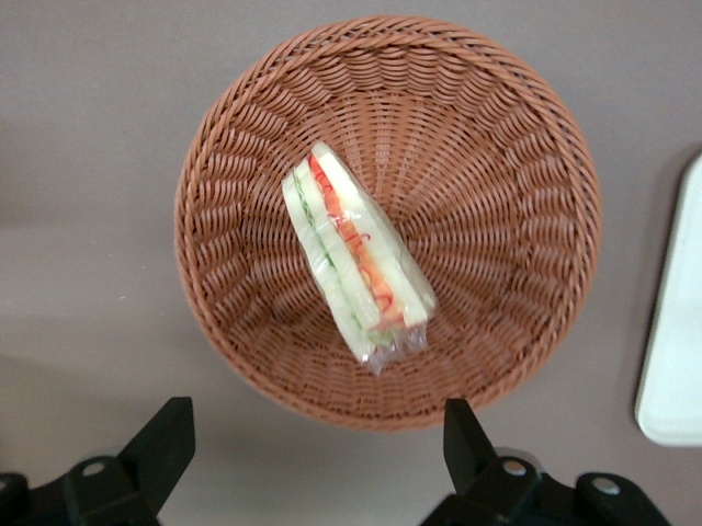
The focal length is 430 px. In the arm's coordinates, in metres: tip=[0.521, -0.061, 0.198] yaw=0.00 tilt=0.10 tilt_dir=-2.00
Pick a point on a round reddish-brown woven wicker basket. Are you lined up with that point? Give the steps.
Round reddish-brown woven wicker basket: pixel (462, 143)
Going straight down, the gripper lands at: (337, 324)
Offset right in the picture ≈ 0.086 m
Offset up in the picture ≈ 0.101 m
Picture right, in the arm's axes = (cos(yaw), sin(yaw)) = (cos(0.00), sin(0.00)) = (1.000, 0.000)
Picture up, in the arm's axes = (-sin(yaw), cos(yaw)) = (0.000, 1.000)
Move = offset right · picture right + offset up · picture up = 0.086 · (1.000, 0.000) + 0.101 · (0.000, 1.000) = (0.086, 0.101) m
New position = tip + move = (0.521, -0.061) + (0.086, 0.101) = (0.607, 0.040) m
Distance to move = √(0.086² + 0.101²) = 0.133 m
Lined up (within 0.02 m)? 0.133 ≥ 0.02, so no
